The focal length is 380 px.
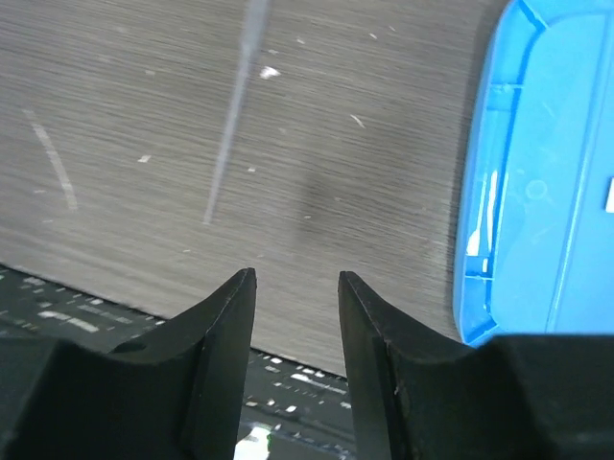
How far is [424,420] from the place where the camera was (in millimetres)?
57

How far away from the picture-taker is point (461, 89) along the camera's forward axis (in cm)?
22.6

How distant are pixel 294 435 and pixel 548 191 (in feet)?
0.816

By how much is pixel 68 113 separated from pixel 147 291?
0.465 ft

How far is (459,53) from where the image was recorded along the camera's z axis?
0.222 metres

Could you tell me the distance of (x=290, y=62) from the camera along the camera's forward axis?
0.781ft

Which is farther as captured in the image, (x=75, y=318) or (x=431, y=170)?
(x=75, y=318)

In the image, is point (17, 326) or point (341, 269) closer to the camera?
point (341, 269)

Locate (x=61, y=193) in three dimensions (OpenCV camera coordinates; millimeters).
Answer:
(-182, -31, 283)

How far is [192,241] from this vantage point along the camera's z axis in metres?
0.274

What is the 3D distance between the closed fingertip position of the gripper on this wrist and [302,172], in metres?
0.118

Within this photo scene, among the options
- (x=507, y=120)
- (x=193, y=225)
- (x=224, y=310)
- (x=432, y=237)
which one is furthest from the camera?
(x=193, y=225)

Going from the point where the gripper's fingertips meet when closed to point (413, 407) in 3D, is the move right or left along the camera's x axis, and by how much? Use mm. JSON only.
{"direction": "right", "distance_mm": 19}

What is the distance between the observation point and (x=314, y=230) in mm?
258

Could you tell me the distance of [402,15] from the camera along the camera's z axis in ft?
0.731

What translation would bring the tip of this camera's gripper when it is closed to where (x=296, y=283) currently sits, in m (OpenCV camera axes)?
(-0.001, 0.017, 0.119)

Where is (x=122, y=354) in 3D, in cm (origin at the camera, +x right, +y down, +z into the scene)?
(-3.2, 2.1, 6.7)

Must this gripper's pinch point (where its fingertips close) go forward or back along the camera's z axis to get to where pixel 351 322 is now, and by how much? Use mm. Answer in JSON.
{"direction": "back", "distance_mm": 38}

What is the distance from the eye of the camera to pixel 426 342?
0.076 m

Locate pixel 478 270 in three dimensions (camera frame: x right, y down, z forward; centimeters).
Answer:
(11.2, 2.3, 23.9)

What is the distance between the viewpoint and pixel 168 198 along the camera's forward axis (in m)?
0.270

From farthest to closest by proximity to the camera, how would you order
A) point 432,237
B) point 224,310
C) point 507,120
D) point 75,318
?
point 75,318 > point 432,237 > point 507,120 > point 224,310

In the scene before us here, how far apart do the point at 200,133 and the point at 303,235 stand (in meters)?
0.099

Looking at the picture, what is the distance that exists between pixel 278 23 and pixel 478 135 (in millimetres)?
141

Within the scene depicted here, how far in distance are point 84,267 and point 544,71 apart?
339 mm

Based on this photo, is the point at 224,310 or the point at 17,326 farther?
the point at 17,326

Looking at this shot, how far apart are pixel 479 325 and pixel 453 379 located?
22.7 centimetres
